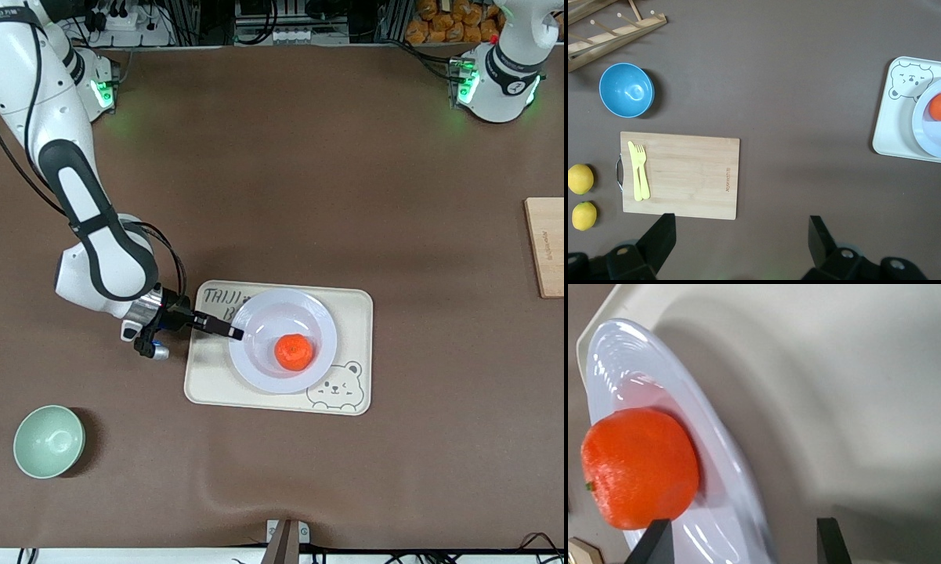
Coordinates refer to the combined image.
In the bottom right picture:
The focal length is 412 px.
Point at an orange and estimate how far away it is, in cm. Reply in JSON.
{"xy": [639, 468], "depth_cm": 22.1}
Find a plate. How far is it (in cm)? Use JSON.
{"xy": [629, 357], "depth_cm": 22.5}
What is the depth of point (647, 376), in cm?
22.7
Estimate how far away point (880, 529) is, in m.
0.150
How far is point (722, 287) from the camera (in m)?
0.188
